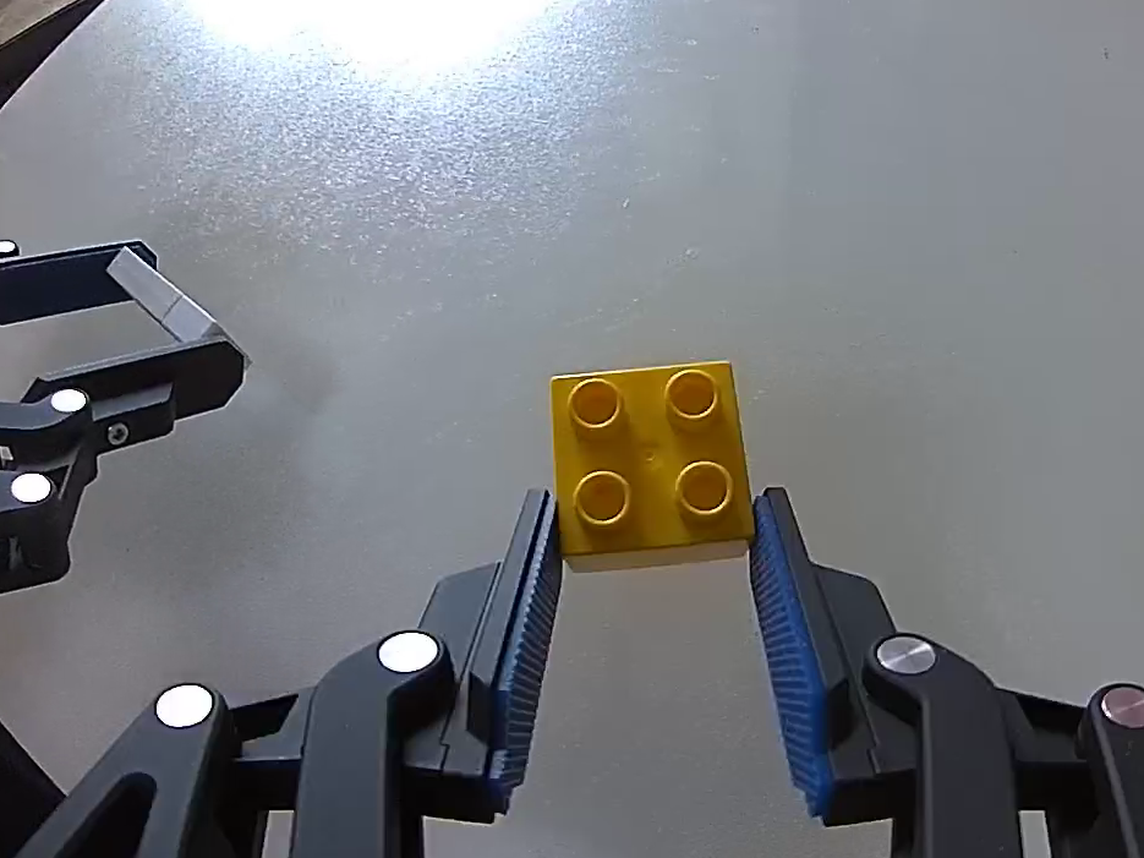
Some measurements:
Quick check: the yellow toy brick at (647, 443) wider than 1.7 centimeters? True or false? true
